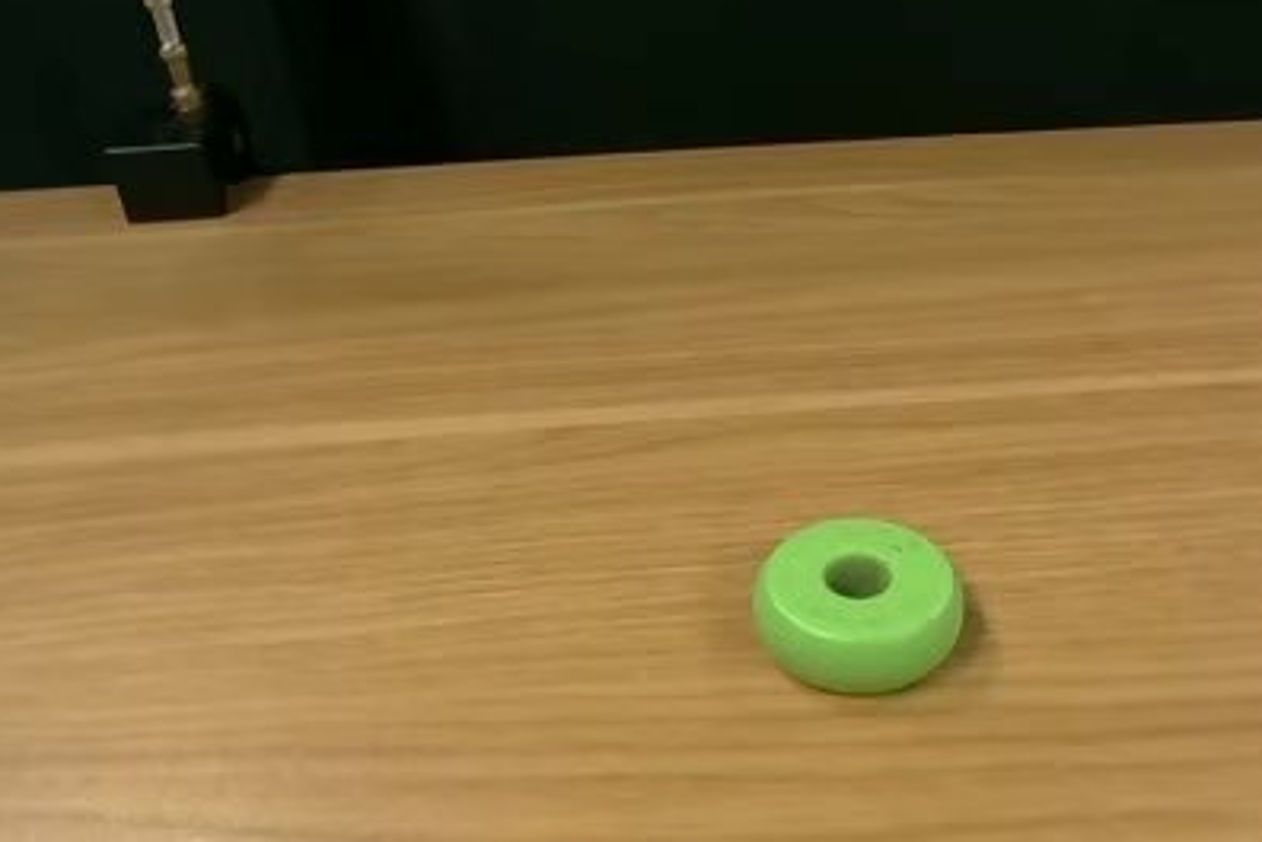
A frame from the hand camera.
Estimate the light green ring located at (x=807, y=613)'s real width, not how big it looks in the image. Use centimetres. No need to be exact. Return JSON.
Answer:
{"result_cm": 5}
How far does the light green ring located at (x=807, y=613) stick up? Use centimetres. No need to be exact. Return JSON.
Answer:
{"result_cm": 2}
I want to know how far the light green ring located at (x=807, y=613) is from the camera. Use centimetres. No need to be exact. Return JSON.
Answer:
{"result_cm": 30}
